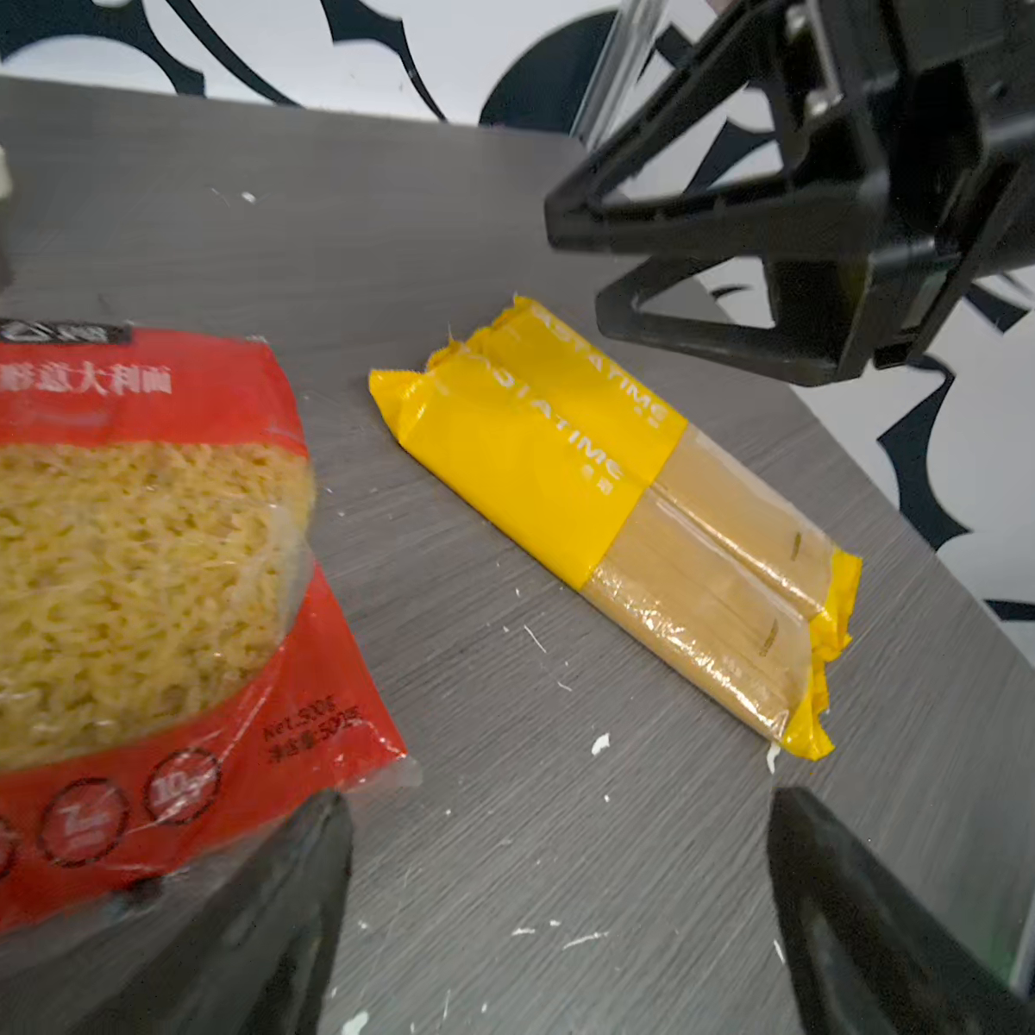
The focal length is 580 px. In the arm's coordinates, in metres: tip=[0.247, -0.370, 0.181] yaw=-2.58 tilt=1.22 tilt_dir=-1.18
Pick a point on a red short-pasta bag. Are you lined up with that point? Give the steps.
Red short-pasta bag: pixel (3, 573)
Spot straight below the gripper: (360, 937)
Offset right in the picture: about -0.138 m
Offset up in the picture: about 0.080 m
Picture right, in the arm's axes = (cos(yaw), sin(yaw)) = (cos(-2.58), sin(-2.58)) = (-0.846, -0.533)
Picture up, in the arm's axes = (-sin(yaw), cos(yaw)) = (0.533, -0.846)
Move = offset right * picture right + offset up * picture up = -0.138 * (-0.846, -0.533) + 0.080 * (0.533, -0.846) = (0.159, 0.006) m
Goal = tip + move = (0.247, -0.370) + (0.159, 0.006) = (0.406, -0.364) m
Distance to move = sqrt(0.159^2 + 0.006^2) = 0.159 m
Lined up (within 0.02 m)? 0.159 >= 0.02, so no
